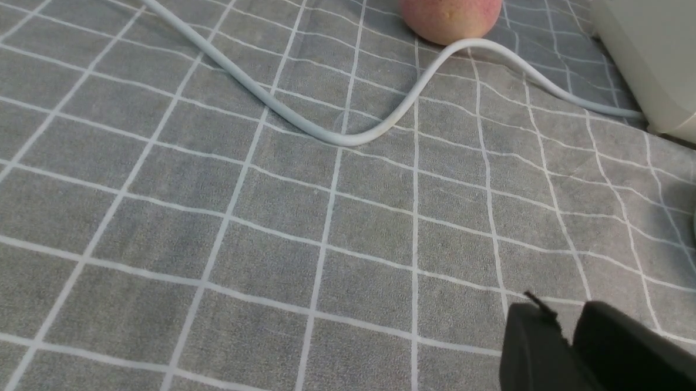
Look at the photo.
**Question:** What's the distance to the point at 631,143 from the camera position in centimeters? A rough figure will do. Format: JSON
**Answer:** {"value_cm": 40}

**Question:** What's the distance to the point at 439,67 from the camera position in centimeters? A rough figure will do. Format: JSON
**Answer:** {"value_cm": 39}

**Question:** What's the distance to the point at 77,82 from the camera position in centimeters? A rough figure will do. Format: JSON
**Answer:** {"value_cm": 26}

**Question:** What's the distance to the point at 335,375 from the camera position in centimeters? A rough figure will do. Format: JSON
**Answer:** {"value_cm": 21}

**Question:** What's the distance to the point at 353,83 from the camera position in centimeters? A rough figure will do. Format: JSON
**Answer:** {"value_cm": 34}

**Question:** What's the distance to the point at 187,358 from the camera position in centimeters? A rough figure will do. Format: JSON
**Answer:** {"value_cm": 19}

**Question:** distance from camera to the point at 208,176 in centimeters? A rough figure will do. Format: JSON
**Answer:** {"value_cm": 25}

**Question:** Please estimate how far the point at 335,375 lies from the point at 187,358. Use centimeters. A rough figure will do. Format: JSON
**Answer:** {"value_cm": 6}

